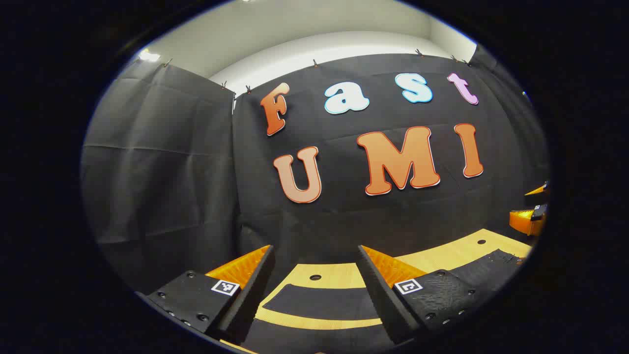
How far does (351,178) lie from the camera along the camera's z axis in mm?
697

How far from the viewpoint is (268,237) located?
0.841m

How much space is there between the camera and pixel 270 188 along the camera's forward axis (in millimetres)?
841

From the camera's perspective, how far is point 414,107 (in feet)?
1.956

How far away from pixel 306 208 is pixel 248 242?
46.1 cm

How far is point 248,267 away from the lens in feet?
0.297

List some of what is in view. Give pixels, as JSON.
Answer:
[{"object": "dark jeans", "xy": [319, 302]}]

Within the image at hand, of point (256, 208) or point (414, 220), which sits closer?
point (414, 220)

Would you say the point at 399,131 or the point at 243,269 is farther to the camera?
the point at 399,131

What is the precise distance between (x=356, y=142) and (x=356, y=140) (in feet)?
0.036

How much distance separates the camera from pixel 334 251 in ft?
2.344

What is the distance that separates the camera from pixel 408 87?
0.594m

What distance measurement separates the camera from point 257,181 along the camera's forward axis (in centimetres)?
86.6

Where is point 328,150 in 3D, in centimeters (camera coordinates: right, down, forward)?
(6.6, -16.3, 73.5)

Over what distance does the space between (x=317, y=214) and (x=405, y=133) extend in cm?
61.0

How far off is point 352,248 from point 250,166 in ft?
2.497

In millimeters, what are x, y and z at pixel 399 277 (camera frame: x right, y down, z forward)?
(55, 71, 72)

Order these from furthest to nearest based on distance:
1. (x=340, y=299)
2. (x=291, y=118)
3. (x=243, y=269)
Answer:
(x=291, y=118) → (x=340, y=299) → (x=243, y=269)
